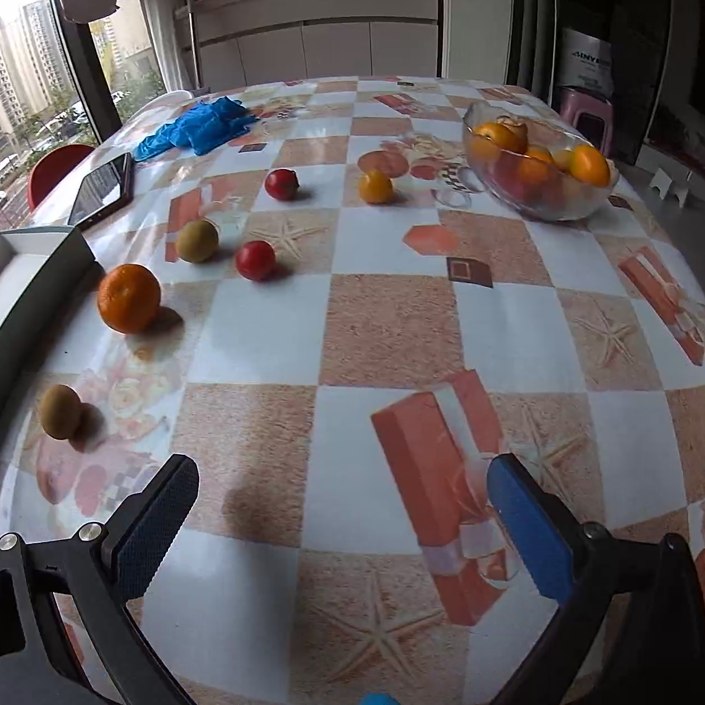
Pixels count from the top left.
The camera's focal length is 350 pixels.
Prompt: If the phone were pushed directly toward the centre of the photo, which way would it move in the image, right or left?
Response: Right

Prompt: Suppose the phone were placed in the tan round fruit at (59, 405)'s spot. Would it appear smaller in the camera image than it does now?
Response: No

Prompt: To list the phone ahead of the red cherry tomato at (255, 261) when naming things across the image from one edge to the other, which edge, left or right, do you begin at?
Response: Left

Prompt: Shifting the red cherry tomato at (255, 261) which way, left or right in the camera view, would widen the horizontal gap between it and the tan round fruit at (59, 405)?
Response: Right

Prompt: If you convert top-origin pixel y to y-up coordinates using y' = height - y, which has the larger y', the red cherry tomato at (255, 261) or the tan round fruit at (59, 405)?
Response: The red cherry tomato

